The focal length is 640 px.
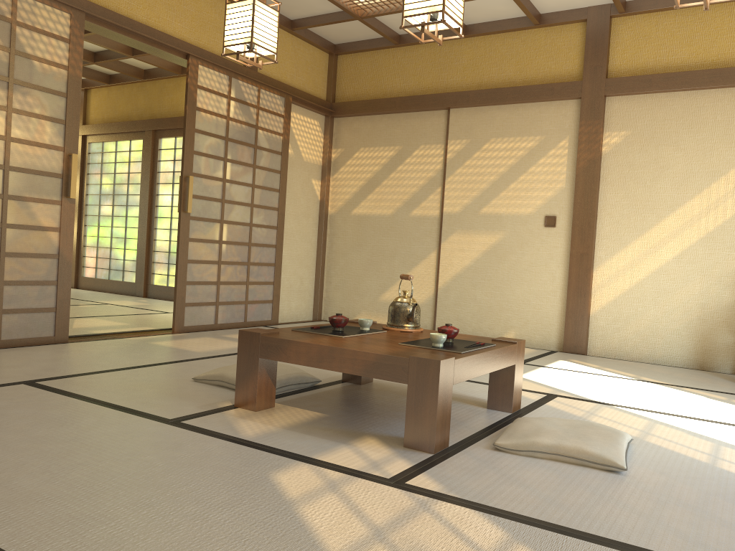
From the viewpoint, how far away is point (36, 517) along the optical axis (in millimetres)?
1609

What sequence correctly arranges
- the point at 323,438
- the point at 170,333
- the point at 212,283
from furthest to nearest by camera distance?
the point at 212,283 > the point at 170,333 > the point at 323,438

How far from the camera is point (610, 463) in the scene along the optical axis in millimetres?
2274

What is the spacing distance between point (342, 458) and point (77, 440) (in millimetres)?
940

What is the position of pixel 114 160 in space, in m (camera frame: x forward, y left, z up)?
(8.93, 3.55, 1.62)

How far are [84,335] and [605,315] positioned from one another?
4.21 meters

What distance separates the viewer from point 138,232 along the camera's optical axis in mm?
8599

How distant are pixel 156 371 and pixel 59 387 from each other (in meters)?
0.61

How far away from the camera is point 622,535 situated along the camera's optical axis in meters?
1.73

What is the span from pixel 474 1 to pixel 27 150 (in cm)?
377

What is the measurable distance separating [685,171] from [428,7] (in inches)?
125

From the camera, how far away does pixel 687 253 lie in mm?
5121

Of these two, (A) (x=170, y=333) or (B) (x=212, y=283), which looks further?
(B) (x=212, y=283)

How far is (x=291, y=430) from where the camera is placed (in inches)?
101

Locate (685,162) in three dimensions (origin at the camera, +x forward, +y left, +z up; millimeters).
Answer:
(5136, -2563, 912)

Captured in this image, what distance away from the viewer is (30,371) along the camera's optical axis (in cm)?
335

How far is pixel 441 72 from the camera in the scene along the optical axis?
6278 mm

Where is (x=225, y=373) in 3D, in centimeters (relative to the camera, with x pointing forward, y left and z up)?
(327, 73, -50)

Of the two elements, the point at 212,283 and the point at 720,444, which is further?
the point at 212,283

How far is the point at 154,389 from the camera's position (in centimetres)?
312

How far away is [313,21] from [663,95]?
3220mm

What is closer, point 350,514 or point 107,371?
point 350,514

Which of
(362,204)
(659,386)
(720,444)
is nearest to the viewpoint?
(720,444)
